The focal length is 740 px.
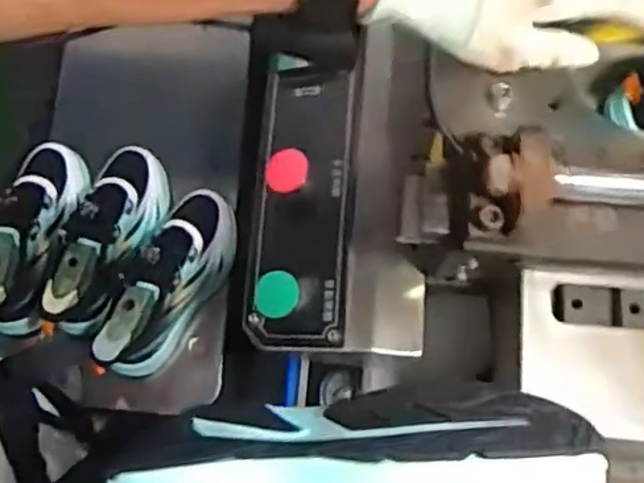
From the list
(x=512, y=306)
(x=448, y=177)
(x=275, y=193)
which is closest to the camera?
(x=448, y=177)

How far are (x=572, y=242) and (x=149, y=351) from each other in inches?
18.40

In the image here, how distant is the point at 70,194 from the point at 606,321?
59.9 cm

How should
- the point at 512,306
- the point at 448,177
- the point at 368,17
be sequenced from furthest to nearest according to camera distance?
the point at 512,306
the point at 448,177
the point at 368,17

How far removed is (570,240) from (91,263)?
48.9 cm

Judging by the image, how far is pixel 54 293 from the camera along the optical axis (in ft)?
2.47

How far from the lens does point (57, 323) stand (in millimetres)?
795

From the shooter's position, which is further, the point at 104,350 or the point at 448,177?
the point at 104,350

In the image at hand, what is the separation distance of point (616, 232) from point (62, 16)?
37.7 cm

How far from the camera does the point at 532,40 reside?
1.496 ft

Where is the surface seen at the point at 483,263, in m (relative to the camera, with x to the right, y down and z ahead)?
(0.129, 0.017, 0.603)

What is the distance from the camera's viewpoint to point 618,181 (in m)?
0.47

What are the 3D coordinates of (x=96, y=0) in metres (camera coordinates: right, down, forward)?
(-0.123, -0.131, 0.400)

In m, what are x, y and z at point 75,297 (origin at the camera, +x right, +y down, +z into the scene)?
(-0.256, 0.058, 0.765)

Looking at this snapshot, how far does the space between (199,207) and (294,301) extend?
0.26 meters

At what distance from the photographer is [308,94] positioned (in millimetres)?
700

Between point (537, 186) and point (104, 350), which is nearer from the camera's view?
point (537, 186)

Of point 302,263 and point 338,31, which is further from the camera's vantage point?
point 302,263

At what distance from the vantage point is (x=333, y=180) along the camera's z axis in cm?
66.2

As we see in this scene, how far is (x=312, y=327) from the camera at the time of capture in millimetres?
635

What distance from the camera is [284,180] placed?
0.66 metres

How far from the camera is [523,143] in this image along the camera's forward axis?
47.4cm

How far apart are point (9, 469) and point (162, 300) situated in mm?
303
